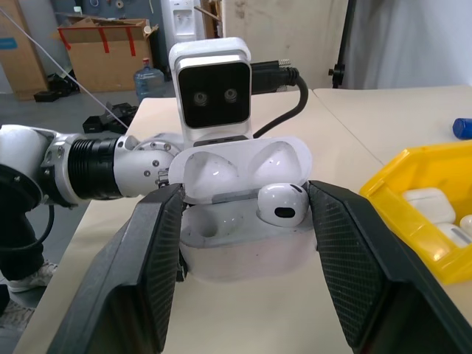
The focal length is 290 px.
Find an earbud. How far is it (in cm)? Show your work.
Position in the image: (282, 202)
Endpoints: (257, 205), (307, 205)
Size in the image = 307 - 257 = 50 px
True size ≈ 1.7 cm
Distance = focal length · true size / size in the image = 290 · 1.7 / 50 = 9.9 cm
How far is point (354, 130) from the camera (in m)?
0.546
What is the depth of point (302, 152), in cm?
11.8
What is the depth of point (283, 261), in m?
0.109
